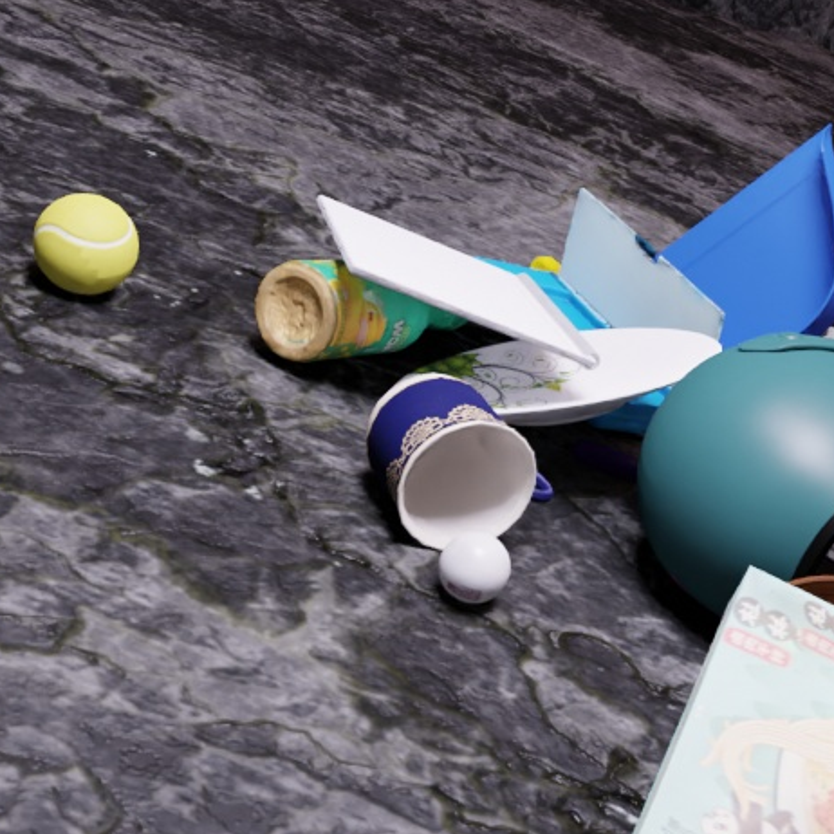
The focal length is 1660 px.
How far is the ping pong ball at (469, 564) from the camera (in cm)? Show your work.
Edges: (437, 568), (512, 568)
True size ≈ 4.2 cm
Size in pixels = 512 − 437 = 75 px
Depth = focal length × true size / size in pixels = 1660 × 4.2 / 75 = 93.0 cm
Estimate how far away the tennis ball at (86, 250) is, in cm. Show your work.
Edges: (33, 244), (139, 244)
True size ≈ 7.0 cm
Size in pixels = 139 − 33 = 106 px
Depth = focal length × true size / size in pixels = 1660 × 7.0 / 106 = 109.6 cm
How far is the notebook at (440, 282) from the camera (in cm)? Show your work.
Edges: (318, 199), (596, 365)
True size ≈ 23.1 cm
Size in pixels = √((596 − 318)² + (365 − 199)²) = 324 px
Depth = focal length × true size / size in pixels = 1660 × 23.1 / 324 = 118.4 cm
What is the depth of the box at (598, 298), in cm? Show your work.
Edges: (659, 256), (510, 424)
True size ≈ 17.7 cm
Size in pixels = √((659 − 510)² + (424 − 256)²) = 225 px
Depth = focal length × true size / size in pixels = 1660 × 17.7 / 225 = 130.6 cm
